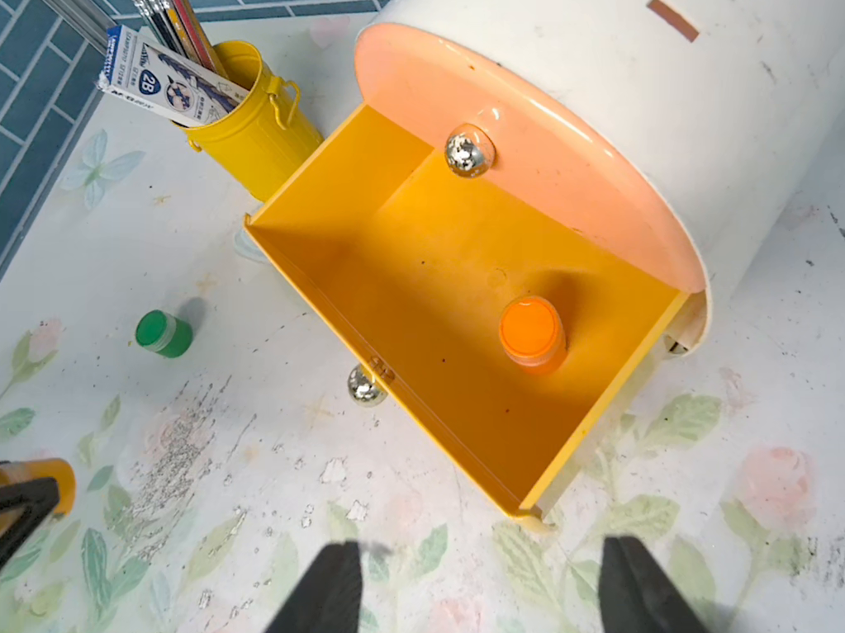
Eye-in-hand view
> Up-down offset from the TCP line to the box at [151, 76], per the wrist camera?
Up by 0.4 cm.
> From the camera, how far is the box at [151, 76]?
43.1 cm.
> Would you say the box at [151, 76] is left or right of the gripper?
Left.
